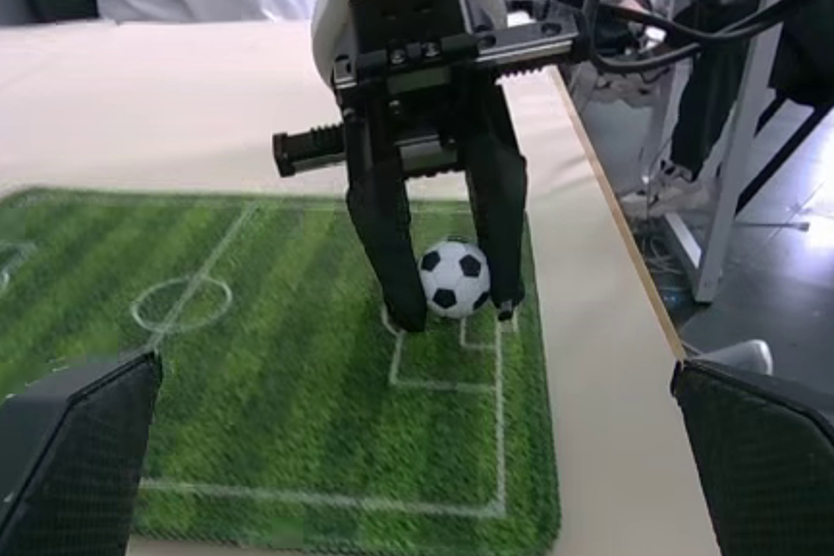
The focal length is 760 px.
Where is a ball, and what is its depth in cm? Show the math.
Location: (456, 280)
Endpoints: (454, 240), (454, 319)
Apparent size = 319 − 240 = 79 px
Actual size ≈ 2.4 cm
Depth = focal length × actual size / apparent size = 760 × 2.4 / 79 = 23.1 cm
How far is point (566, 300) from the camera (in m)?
0.251
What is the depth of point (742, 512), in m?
0.087
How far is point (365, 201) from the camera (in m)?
0.224
